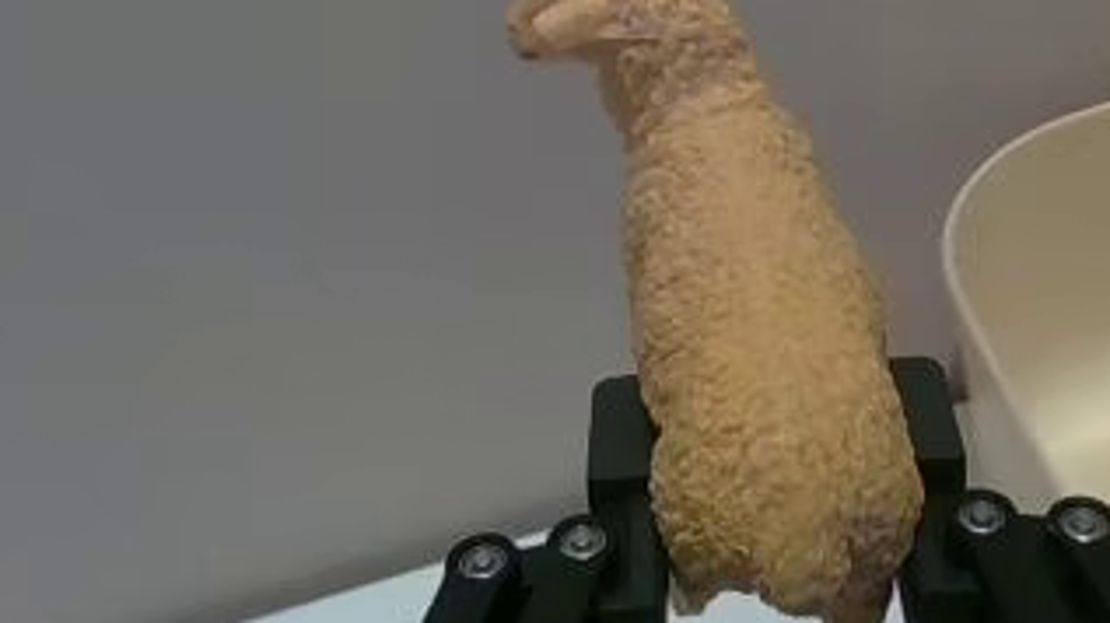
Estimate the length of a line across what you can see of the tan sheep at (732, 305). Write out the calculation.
Actual span ~ 2.9 cm
Endpoints: (632, 335), (867, 265)
Span in the image = sqrt((867 - 632)**2 + (335 - 265)**2) = 245 px
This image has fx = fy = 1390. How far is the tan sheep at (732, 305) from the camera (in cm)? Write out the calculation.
Depth = focal length * actual span / span in the image = 1390 * 2.9 / 245 = 16.5 cm
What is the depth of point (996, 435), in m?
0.263
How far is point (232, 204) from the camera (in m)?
0.278
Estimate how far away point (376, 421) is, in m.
0.312
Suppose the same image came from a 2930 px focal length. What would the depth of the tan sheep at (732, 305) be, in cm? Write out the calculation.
Depth = focal length * actual span / span in the image = 2930 * 2.9 / 245 = 34.7 cm
